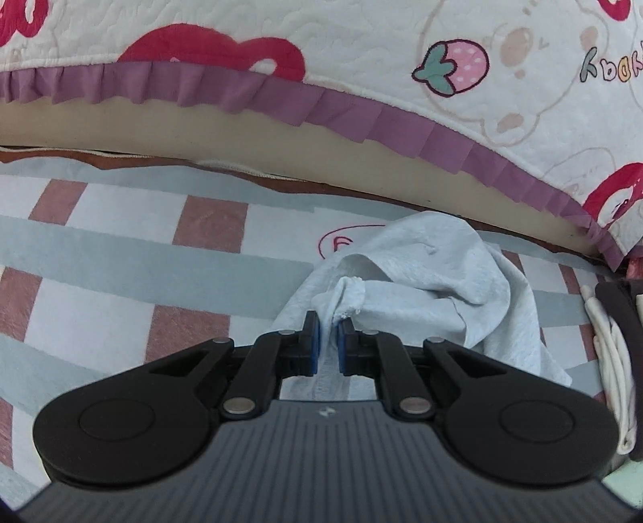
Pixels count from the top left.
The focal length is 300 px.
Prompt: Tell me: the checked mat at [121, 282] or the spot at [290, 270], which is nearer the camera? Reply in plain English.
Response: When the checked mat at [121, 282] and the spot at [290, 270] are compared by distance to the camera, the closer is the checked mat at [121, 282].

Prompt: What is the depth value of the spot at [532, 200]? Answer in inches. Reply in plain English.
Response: Seen from the camera, the spot at [532, 200] lies at a depth of 14.7 inches.

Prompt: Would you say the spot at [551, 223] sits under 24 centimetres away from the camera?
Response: No

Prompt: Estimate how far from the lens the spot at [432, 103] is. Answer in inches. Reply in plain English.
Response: The spot at [432, 103] lies at roughly 11.1 inches from the camera.

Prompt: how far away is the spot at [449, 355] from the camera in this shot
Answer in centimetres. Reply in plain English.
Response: The camera is separated from the spot at [449, 355] by 8.1 centimetres.

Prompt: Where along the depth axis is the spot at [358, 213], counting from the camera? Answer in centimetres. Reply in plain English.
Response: The spot at [358, 213] lies at roughly 34.0 centimetres from the camera.

